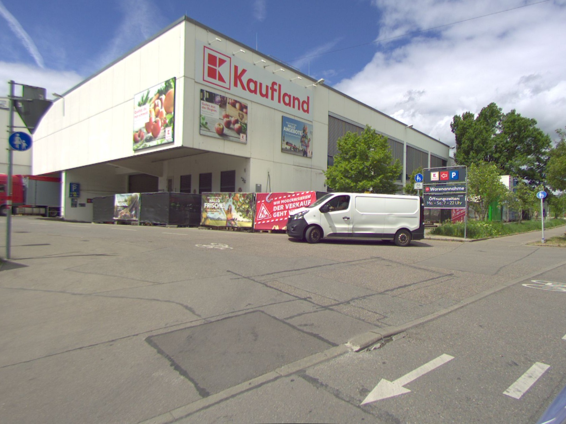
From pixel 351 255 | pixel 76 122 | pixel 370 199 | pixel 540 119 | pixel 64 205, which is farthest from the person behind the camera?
pixel 540 119

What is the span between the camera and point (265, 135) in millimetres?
24083

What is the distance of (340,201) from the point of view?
42.6ft

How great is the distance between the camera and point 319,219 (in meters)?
12.9

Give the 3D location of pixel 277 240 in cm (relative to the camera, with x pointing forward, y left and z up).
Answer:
(1327, 20, -101)

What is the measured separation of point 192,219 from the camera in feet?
69.6

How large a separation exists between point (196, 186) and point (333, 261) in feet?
67.2

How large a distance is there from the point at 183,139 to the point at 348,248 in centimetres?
1220

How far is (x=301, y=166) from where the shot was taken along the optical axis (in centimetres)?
2693

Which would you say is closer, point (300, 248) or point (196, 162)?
point (300, 248)

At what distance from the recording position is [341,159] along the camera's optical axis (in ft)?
76.4

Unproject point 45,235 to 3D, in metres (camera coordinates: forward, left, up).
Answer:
(11.89, 7.80, -0.75)

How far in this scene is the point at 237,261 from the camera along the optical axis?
838 cm

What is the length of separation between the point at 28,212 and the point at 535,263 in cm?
4090

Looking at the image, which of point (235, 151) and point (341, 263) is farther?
point (235, 151)

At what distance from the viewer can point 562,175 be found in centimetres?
1757

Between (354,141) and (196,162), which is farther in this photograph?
(196,162)

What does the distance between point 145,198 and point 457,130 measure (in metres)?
48.3

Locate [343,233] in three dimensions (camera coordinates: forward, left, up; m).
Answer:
(12.96, -2.26, -0.75)

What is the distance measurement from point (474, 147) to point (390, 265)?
2206 inches

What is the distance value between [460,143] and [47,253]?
6351 centimetres

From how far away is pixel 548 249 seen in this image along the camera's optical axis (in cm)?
1337

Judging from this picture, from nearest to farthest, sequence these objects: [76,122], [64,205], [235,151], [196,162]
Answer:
[235,151] < [196,162] < [76,122] < [64,205]
